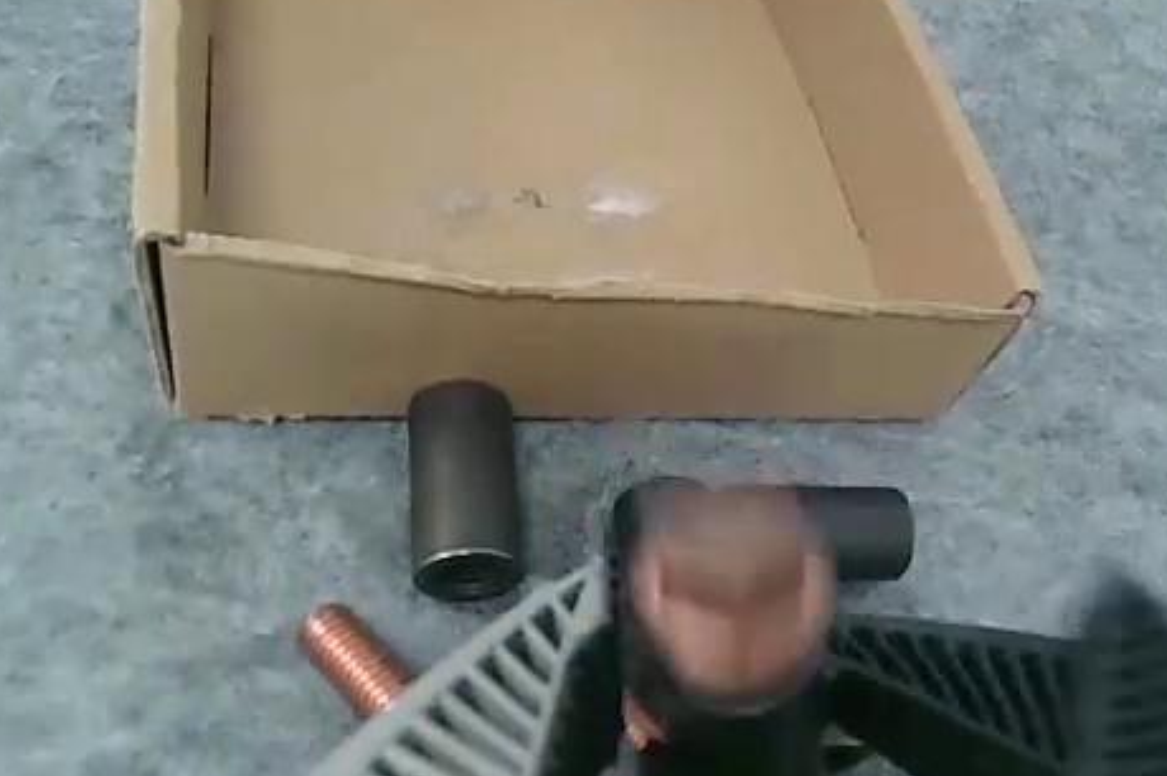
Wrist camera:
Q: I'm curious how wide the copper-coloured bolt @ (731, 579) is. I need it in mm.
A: I'd put it at 21 millimeters.
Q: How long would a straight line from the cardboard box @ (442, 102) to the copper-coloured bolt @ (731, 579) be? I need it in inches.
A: Around 8.4 inches, point to point.
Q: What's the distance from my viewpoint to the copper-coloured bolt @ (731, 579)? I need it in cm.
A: Close to 11.4 centimeters.
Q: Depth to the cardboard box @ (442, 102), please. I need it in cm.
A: Roughly 28.7 centimeters.
